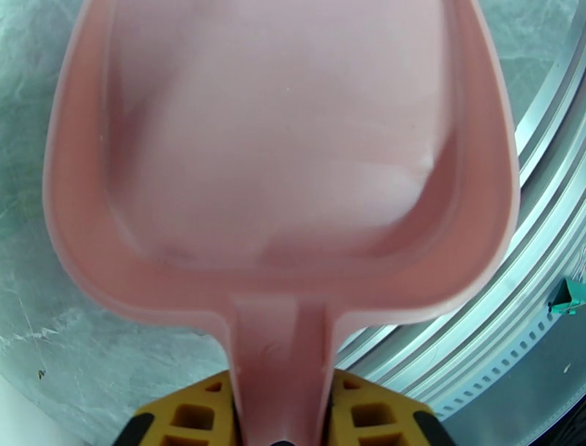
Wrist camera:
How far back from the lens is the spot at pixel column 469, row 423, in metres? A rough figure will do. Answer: 0.22m
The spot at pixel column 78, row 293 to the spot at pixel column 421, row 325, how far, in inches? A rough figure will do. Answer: 9in
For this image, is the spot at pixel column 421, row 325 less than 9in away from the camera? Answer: yes
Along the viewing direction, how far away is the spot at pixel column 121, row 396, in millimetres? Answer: 220mm
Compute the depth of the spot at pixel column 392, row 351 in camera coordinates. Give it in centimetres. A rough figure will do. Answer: 18cm
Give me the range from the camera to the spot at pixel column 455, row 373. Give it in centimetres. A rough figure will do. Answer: 19cm
